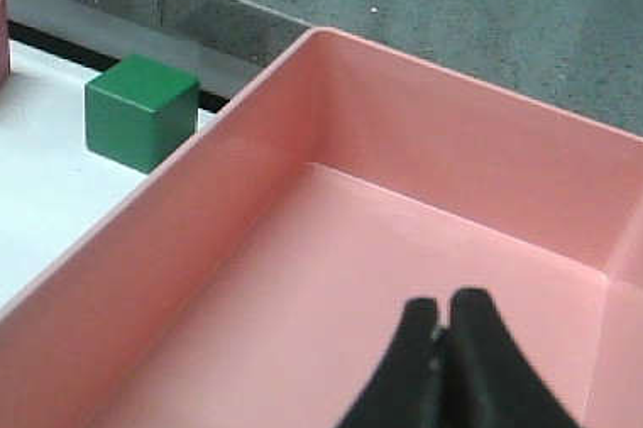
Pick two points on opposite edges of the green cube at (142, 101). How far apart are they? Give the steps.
Real size ≈ 6.7 cm
Endpoints: (120, 163), (156, 63)
Size in pixels = √((156 − 120)² + (163 − 63)²) = 106 px
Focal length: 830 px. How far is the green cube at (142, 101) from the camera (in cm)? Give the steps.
Depth = focal length × real size ÷ size in pixels = 830 × 6.7 ÷ 106 = 52.5 cm
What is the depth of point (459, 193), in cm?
54.4
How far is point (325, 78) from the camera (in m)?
0.529
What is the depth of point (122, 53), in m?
0.592
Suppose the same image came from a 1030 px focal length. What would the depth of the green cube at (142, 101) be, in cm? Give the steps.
Depth = focal length × real size ÷ size in pixels = 1030 × 6.7 ÷ 106 = 65.1 cm
